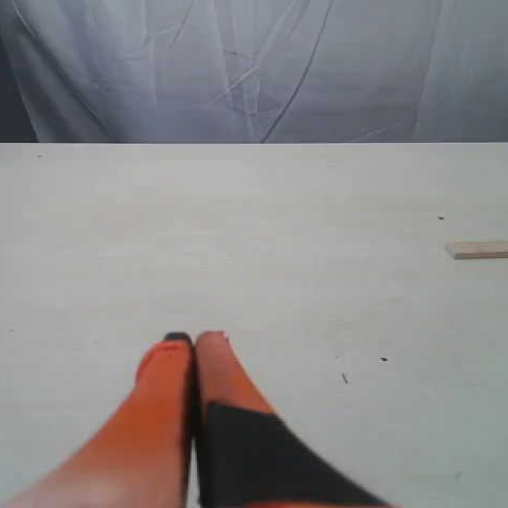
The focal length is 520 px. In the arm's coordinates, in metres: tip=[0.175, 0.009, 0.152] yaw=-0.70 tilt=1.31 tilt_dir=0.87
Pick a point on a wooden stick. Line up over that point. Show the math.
Wooden stick: pixel (488, 251)
Going straight down, the gripper lands: below the picture
Offset right in the picture ≈ 0.266 m
Offset up in the picture ≈ 0.294 m
Picture right, in the arm's axes = (cos(yaw), sin(yaw)) = (cos(-0.70), sin(-0.70)) = (0.765, -0.644)
Picture up, in the arm's axes = (-sin(yaw), cos(yaw)) = (0.644, 0.765)
Move = offset right × picture right + offset up × picture up = 0.266 × (0.765, -0.644) + 0.294 × (0.644, 0.765) = (0.393, 0.054) m
Target = tip + move = (0.175, 0.009) + (0.393, 0.054) = (0.568, 0.063) m
Distance to move = √(0.393² + 0.054²) = 0.397 m
Lined up to begin with (within 0.02 m)? 0.397 ≥ 0.02, so no
